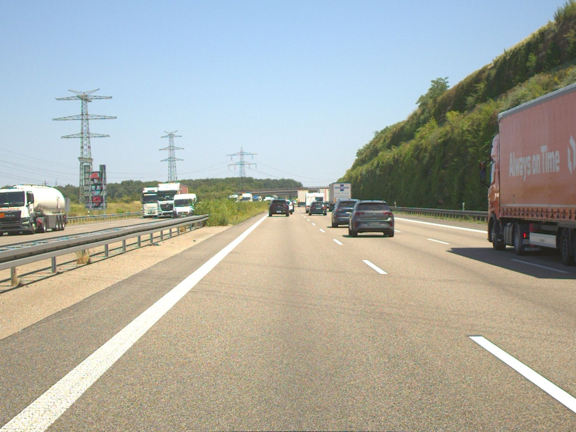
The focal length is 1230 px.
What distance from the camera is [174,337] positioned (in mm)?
13639

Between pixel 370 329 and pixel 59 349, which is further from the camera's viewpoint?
pixel 370 329

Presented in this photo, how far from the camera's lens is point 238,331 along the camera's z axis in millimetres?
14281

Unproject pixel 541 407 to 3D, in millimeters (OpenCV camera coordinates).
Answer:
(1872, 1406, 9100)

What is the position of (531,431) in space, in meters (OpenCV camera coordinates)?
(1.61, 1.41, 8.14)

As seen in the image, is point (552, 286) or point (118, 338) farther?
point (552, 286)

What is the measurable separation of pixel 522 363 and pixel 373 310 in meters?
5.51

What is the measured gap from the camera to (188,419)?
28.2 feet

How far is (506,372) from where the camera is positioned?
432 inches

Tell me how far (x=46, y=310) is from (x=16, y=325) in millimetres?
2062

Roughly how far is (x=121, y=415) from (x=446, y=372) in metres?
3.42

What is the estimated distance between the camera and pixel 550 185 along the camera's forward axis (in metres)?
30.6

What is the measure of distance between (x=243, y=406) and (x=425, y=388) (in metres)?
1.72

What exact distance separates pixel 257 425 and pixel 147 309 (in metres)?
8.81

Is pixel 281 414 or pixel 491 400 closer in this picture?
pixel 281 414

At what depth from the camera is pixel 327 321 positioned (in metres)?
15.5

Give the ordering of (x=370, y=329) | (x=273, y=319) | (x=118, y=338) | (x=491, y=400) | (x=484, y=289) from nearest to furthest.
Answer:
(x=491, y=400) → (x=118, y=338) → (x=370, y=329) → (x=273, y=319) → (x=484, y=289)

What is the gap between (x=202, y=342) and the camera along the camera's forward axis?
1318cm

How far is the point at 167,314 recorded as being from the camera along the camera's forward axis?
53.8 ft

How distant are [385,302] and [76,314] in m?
4.65

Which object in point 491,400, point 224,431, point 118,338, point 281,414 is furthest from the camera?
point 118,338

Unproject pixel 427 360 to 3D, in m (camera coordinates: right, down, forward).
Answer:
(1.33, 1.37, 11.74)

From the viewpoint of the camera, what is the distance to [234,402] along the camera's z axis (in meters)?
9.31
